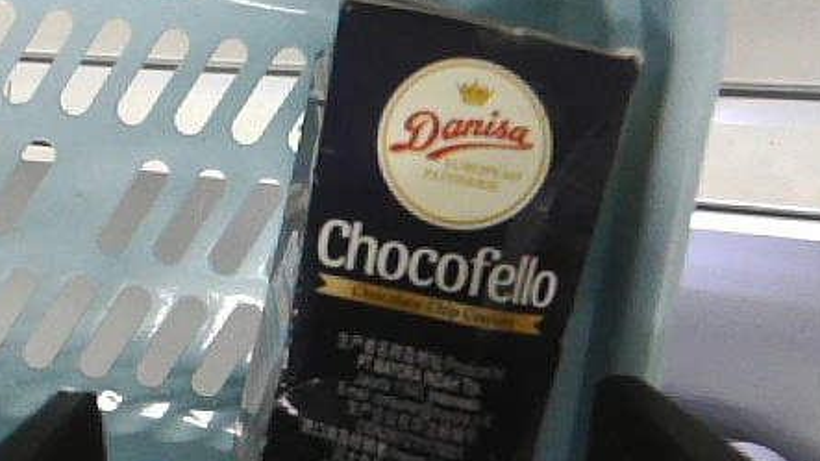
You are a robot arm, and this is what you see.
Straight-line distance, gripper fingertips to the basket seen at (x=39, y=30)? [centimeters] Leave out the unit.
Answer: 20
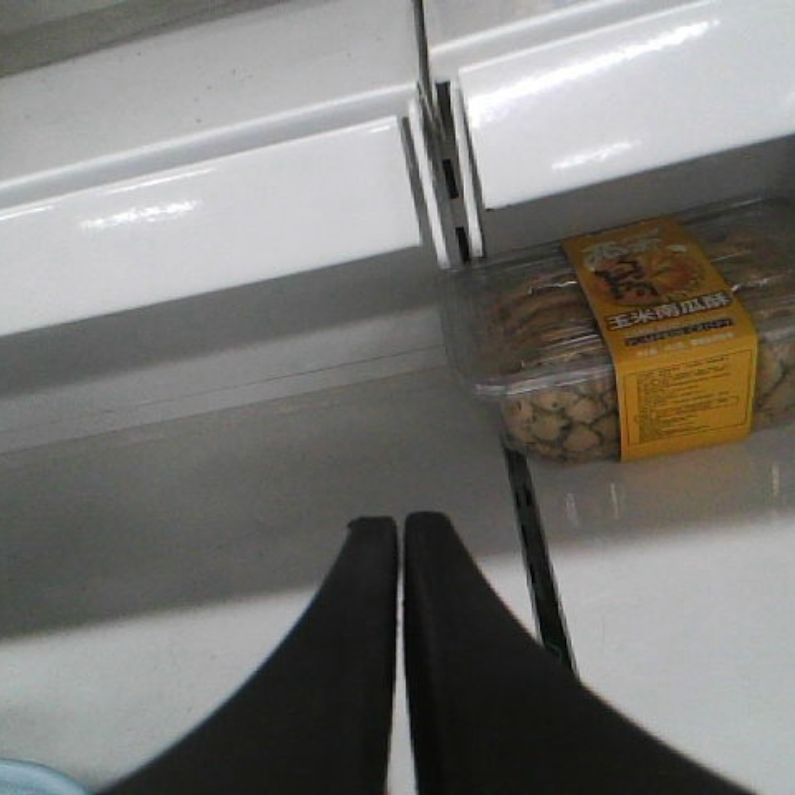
Straight-line distance, gripper fingertips to the yellow label seen at (x=678, y=330)? [centimeters] Leave out the unit.
Answer: 35
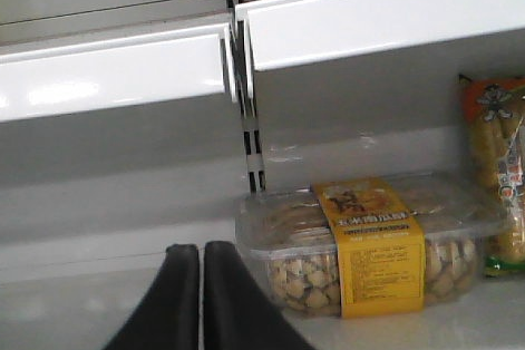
Straight-line distance, gripper fingertips to the yellow label seen at (x=378, y=235)? [centimeters] Leave out the unit.
Answer: 39
